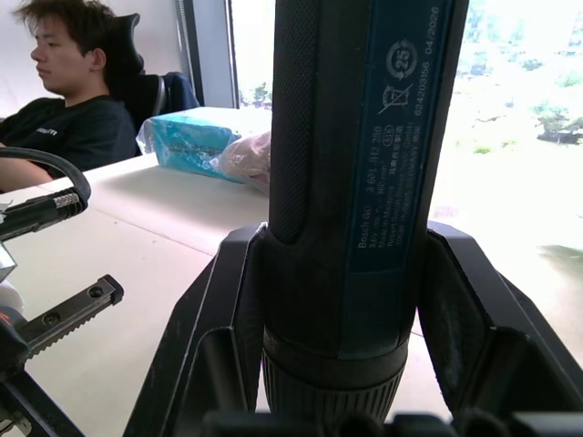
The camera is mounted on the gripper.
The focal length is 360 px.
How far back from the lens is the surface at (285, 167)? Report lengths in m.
0.070 metres

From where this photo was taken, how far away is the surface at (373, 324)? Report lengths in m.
0.076 metres

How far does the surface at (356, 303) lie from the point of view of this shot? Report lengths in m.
0.073 metres

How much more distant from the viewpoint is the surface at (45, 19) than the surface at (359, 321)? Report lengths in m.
0.960 metres

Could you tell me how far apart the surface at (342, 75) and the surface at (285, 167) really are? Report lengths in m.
0.020 metres

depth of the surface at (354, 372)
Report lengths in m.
0.079 metres

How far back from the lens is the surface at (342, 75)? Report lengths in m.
0.060 metres

